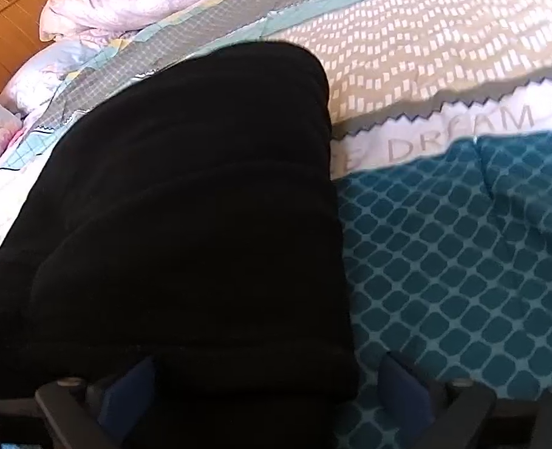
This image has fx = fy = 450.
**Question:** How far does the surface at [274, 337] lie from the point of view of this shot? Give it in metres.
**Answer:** 0.138 metres

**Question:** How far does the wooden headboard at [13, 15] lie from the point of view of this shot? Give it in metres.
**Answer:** 1.383 metres

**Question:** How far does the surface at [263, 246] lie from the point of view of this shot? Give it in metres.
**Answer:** 0.169 metres

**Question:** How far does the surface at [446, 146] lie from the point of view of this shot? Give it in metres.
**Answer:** 0.240 metres

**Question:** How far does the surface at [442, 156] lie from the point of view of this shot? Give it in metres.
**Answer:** 0.235 metres

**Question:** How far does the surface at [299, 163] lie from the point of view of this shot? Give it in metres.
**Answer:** 0.199 metres

